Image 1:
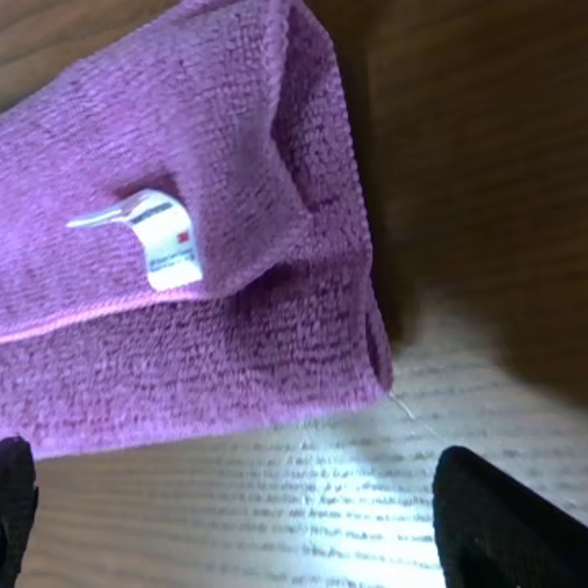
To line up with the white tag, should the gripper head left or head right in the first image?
Left.
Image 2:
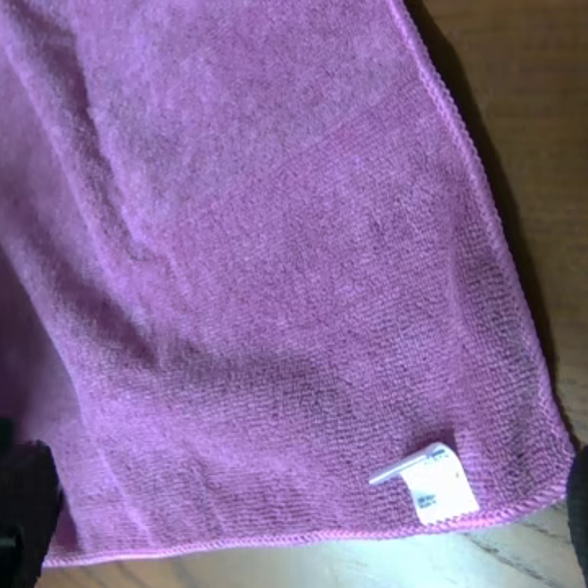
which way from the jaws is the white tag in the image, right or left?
Right.
